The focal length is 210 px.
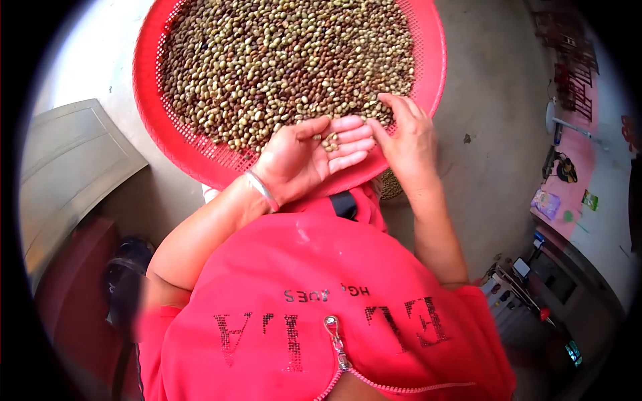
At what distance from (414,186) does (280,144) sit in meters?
0.176

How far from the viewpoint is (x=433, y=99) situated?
0.281 metres

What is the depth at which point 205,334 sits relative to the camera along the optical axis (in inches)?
4.27

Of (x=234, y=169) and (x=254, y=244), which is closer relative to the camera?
(x=254, y=244)

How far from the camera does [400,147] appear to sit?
24.6 cm

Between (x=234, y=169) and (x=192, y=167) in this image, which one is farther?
(x=234, y=169)

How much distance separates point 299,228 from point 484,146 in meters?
1.384

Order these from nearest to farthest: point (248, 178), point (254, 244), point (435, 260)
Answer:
point (254, 244) → point (248, 178) → point (435, 260)

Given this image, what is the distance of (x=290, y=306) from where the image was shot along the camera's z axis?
143 mm

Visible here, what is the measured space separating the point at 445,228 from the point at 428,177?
0.265ft

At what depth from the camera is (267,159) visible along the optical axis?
0.213 m

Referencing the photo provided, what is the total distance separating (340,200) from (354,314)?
0.583ft

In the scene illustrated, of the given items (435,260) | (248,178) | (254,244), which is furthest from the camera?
(435,260)

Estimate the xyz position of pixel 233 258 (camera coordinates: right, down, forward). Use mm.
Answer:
(-91, 48, 168)

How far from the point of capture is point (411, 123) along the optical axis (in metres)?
0.231

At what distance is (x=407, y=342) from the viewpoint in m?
0.129

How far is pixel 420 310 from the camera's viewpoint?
15.1cm

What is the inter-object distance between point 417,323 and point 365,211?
0.191 meters

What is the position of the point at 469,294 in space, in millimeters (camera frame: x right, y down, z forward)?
(169, 110, 194)

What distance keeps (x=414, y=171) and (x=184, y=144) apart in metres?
0.320

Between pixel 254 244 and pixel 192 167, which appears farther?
pixel 192 167

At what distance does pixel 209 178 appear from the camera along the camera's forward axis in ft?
0.782

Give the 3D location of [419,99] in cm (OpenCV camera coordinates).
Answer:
(15.2, -18.8, 30.2)
